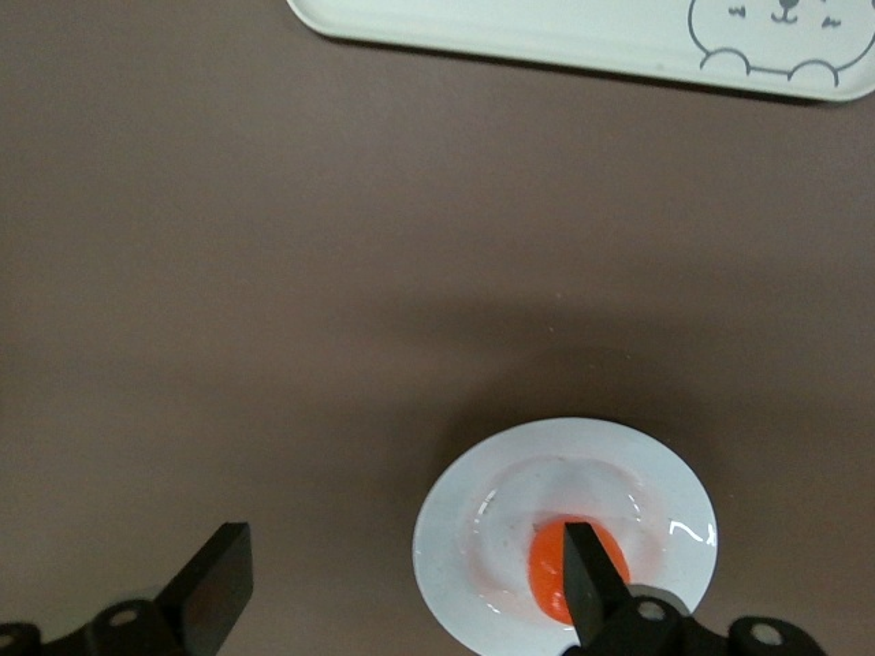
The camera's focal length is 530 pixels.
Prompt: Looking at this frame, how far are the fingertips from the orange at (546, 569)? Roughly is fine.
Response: around 27 centimetres

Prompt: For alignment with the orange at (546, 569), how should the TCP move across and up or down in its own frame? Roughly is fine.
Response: right 9 centimetres, then down 13 centimetres

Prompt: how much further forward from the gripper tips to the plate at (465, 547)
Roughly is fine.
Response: around 24 centimetres

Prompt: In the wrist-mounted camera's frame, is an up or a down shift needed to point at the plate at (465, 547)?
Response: down

